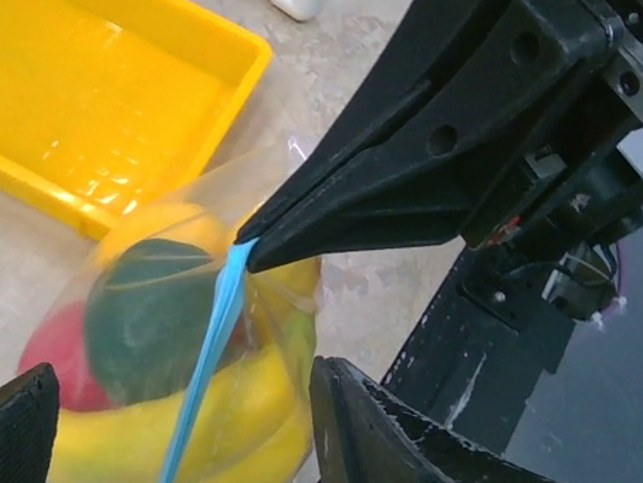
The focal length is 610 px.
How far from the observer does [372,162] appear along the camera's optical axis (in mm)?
192

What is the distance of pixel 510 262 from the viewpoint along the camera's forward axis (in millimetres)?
605

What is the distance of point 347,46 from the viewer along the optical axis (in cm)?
69.1

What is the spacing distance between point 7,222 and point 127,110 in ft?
0.51

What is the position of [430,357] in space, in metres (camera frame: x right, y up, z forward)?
(0.092, -0.100, 0.541)

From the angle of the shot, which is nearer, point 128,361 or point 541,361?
point 128,361

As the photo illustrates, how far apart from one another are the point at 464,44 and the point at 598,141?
0.161 ft

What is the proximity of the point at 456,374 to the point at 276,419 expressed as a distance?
1.095 feet

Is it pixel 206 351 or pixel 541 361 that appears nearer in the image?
pixel 206 351

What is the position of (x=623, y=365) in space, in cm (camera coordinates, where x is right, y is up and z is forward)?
(27.6, -11.6, 60.6)

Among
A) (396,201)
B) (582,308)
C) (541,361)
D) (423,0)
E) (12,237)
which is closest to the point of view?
(423,0)

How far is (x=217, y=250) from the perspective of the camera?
9.13 inches

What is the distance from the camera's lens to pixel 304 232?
0.671 ft

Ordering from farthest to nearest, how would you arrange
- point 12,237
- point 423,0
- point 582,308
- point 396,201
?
1. point 582,308
2. point 12,237
3. point 396,201
4. point 423,0

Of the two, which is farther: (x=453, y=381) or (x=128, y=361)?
(x=453, y=381)

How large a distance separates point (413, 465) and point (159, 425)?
0.16 metres

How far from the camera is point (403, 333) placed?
54.8 centimetres

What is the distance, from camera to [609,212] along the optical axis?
513 millimetres

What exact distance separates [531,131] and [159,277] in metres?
0.14

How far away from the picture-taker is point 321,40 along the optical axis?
68.5 cm

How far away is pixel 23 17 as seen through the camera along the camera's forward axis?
0.56 metres

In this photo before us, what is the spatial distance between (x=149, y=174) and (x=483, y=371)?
33.8 centimetres

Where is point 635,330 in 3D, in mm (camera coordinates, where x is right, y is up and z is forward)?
(297, -86, 631)
